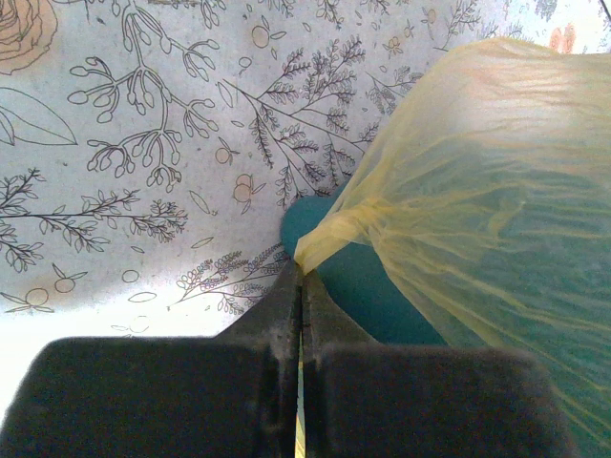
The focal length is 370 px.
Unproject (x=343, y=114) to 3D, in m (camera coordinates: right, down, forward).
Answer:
(0.021, -0.067, 0.208)

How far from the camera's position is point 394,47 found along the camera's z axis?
8.70 inches

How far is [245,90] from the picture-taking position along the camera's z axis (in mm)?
165

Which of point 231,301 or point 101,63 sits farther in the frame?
point 231,301

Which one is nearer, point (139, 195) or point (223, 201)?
point (139, 195)

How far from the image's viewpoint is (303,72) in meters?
0.183

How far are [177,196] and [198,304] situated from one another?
0.176 ft

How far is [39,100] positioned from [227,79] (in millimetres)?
70

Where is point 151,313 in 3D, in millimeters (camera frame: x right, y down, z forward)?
(-67, 34, 162)

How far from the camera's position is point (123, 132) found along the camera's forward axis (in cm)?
13.7

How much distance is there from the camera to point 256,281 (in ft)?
0.645

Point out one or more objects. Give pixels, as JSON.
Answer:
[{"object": "teal bin", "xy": [353, 281]}]

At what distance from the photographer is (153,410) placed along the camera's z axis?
0.031m

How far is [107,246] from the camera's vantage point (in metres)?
0.143

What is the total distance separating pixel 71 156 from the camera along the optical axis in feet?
0.419

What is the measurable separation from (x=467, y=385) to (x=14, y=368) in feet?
0.521

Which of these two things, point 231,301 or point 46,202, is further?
point 231,301

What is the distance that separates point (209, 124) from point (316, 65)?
67 millimetres
